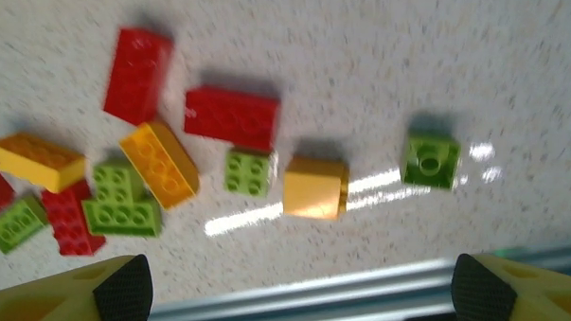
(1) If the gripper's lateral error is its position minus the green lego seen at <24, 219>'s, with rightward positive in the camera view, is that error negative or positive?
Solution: Positive
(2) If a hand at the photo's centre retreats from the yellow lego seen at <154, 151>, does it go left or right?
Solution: Right
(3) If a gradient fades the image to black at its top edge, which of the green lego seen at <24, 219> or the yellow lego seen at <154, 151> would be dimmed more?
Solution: The yellow lego
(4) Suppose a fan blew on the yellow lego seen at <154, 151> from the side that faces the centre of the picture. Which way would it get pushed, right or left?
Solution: Left
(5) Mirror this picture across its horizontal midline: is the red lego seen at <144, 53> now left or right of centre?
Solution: Left
